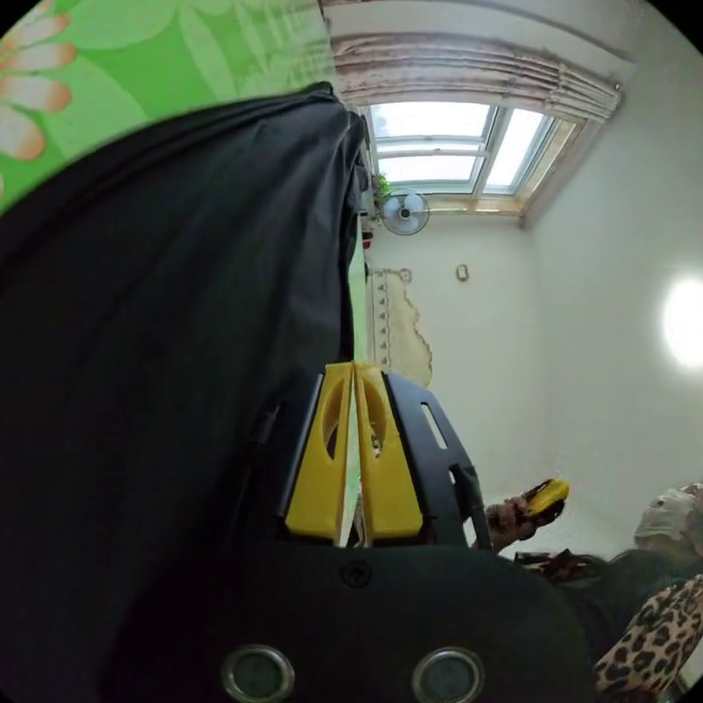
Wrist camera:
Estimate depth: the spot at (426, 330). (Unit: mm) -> Approximately 3245 millimeters.
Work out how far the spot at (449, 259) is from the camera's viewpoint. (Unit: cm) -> The camera is 328.6 centimeters from the spot at (449, 259).
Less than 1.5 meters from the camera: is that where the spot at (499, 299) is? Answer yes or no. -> No
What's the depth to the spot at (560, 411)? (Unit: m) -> Maybe 2.663 meters.
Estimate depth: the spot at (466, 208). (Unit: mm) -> 3129 millimeters or so.
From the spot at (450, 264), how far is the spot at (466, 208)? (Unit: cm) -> Straight line: 82.4 centimeters.
